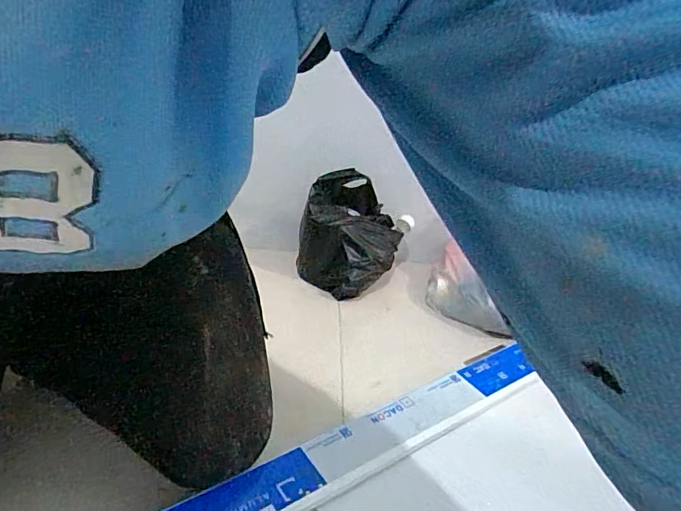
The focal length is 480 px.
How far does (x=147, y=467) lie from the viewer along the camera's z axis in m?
0.432

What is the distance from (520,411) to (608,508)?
128mm

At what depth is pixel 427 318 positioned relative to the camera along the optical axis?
2.848 ft

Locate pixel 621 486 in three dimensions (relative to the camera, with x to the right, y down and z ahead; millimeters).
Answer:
(89, 74, 161)

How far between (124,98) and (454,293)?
0.705 meters

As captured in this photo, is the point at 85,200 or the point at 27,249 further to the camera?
the point at 27,249

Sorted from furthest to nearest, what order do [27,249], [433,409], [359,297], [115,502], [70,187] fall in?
[359,297] > [433,409] > [115,502] > [27,249] > [70,187]

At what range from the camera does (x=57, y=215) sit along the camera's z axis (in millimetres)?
224

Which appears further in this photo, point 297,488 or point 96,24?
point 297,488

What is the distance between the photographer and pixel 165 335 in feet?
1.491

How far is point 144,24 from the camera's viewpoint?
164 mm

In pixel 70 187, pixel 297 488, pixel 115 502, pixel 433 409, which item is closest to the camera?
pixel 70 187

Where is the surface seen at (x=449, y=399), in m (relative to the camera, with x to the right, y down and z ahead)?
(0.132, 0.176, 0.598)

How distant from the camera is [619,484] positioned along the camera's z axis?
0.162 m

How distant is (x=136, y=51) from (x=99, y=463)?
38.4 centimetres

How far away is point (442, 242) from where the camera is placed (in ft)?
2.970

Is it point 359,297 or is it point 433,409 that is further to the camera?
point 359,297

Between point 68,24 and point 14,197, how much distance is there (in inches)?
3.54

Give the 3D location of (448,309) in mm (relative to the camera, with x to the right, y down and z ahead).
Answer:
(179, 92, 822)

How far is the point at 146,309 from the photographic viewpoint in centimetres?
45.1

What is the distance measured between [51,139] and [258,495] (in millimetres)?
372

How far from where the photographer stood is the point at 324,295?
0.858 m

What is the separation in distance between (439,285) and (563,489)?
16.28 inches
